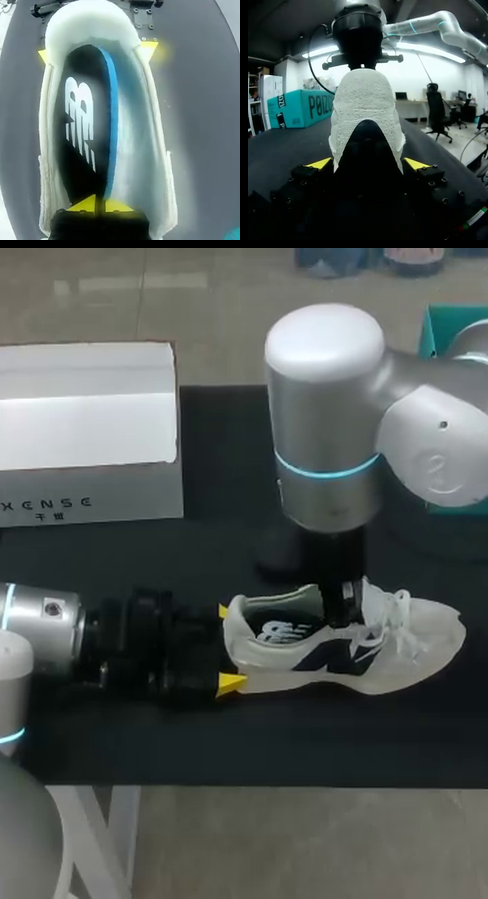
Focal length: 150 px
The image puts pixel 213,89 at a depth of 18.4 centimeters.
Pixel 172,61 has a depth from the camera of 17.9 centimeters.
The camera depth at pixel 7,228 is 79.9 centimeters.
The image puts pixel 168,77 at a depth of 17.8 centimeters.
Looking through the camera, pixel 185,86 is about 17.9 centimeters away.
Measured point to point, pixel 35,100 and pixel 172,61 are 17.8 centimeters apart.
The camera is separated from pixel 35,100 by 16.2 centimeters.
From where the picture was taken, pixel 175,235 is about 17.3 centimeters away.
